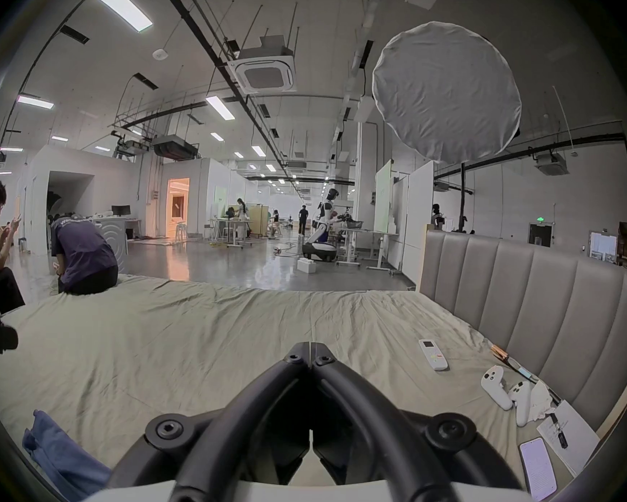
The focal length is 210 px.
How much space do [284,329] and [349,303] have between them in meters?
0.347

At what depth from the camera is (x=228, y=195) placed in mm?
7113

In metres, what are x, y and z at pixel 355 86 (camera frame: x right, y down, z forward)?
(1.023, -3.978, 3.875)

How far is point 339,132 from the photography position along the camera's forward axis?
630.6 centimetres

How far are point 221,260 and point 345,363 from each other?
390.8 centimetres

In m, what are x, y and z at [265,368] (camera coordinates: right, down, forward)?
(-0.113, 0.279, 0.427)

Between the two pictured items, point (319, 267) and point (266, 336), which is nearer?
point (266, 336)

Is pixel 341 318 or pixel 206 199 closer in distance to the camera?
pixel 341 318

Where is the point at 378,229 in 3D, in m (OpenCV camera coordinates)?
(1.345, -0.455, 4.079)

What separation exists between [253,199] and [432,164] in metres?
6.258

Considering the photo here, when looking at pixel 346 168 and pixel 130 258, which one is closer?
pixel 130 258

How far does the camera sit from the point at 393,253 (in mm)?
3850

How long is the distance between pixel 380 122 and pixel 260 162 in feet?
14.977

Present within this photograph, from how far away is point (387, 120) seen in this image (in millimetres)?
1017

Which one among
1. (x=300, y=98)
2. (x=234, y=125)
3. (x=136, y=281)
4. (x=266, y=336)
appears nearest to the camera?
(x=266, y=336)

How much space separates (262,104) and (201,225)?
455.6cm

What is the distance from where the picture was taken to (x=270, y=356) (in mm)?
475

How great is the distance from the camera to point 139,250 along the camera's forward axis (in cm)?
418.2

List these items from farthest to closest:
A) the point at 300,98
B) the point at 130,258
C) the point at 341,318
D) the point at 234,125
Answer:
the point at 234,125 → the point at 300,98 → the point at 130,258 → the point at 341,318

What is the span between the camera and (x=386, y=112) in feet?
3.239

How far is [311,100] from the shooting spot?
535.1 cm

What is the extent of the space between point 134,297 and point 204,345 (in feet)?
1.777

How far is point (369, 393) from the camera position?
0.060 metres
